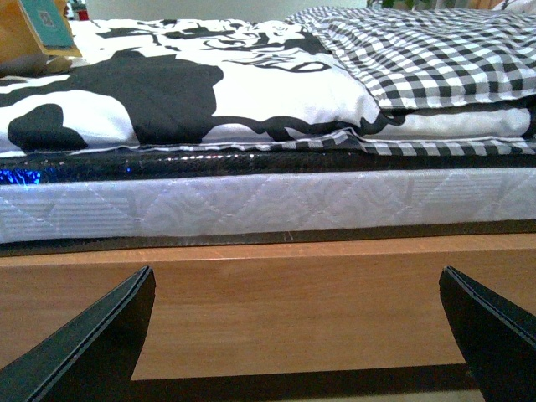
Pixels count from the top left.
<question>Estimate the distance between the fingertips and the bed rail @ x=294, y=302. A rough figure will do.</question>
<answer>around 0.23 m</answer>
